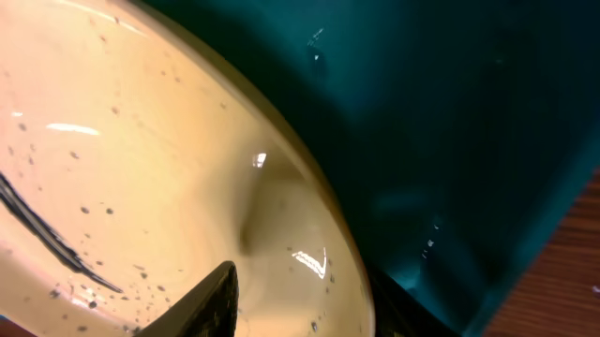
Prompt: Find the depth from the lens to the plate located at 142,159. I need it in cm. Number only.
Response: 10.4

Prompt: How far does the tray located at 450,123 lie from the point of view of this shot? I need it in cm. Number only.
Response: 6.7

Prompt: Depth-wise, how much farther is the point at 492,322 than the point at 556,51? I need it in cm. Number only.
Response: 4.3

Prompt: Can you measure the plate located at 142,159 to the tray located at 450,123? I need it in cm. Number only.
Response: 9.5

